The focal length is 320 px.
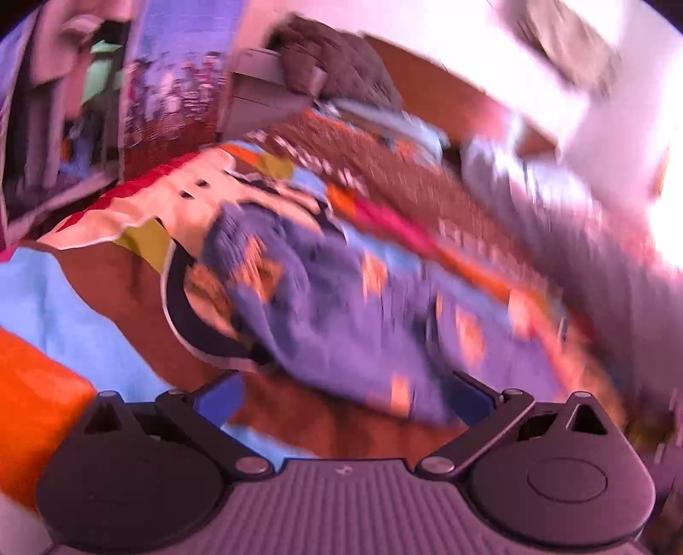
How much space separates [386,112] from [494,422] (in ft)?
5.454

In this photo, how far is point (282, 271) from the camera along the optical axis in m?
0.219

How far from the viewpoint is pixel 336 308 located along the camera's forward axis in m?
0.229

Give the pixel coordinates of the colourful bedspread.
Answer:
(56, 299)

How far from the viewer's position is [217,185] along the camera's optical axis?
316 millimetres

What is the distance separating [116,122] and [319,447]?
930 millimetres

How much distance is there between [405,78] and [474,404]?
1.955 metres

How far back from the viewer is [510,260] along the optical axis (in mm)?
696

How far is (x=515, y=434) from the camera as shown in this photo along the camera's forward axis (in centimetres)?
6.8

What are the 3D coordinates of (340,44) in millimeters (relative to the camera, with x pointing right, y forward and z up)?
(-21, 1175, 1218)

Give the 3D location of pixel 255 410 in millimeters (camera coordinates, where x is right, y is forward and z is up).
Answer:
(-48, 159, -62)

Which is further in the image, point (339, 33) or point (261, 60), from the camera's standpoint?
point (339, 33)

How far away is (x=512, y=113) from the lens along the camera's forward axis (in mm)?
1573

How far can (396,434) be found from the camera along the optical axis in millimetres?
186

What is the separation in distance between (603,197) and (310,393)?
1922 mm

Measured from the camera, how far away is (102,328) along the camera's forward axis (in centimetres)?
13.4

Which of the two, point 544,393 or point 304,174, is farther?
point 304,174

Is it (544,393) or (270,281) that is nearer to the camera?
(270,281)
